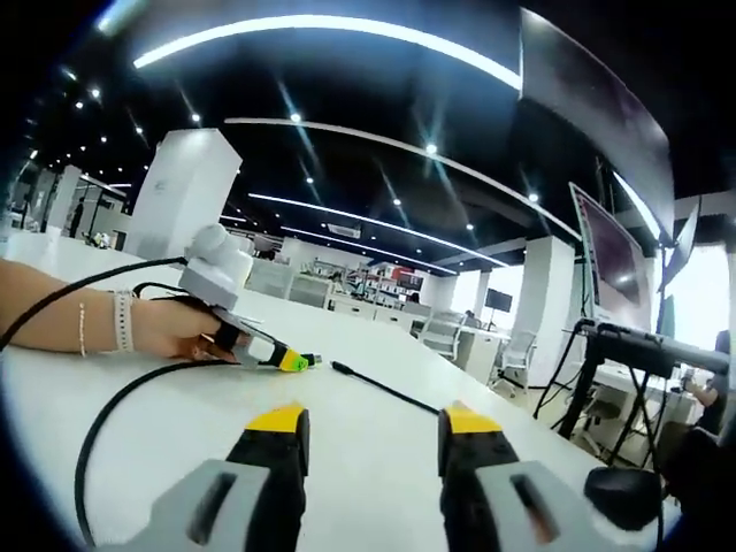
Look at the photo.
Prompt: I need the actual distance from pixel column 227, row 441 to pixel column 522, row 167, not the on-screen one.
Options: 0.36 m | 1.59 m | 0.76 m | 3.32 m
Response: 3.32 m

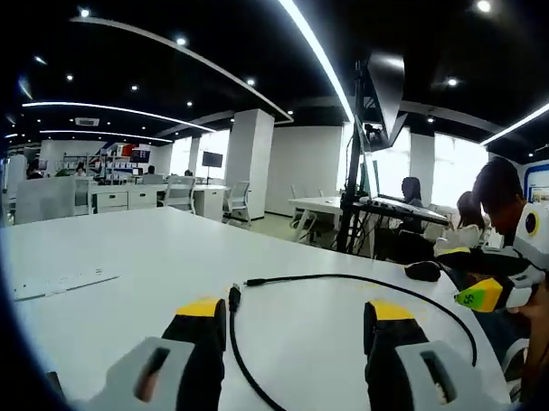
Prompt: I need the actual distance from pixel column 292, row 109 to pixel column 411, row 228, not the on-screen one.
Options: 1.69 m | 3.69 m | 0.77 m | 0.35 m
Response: 3.69 m

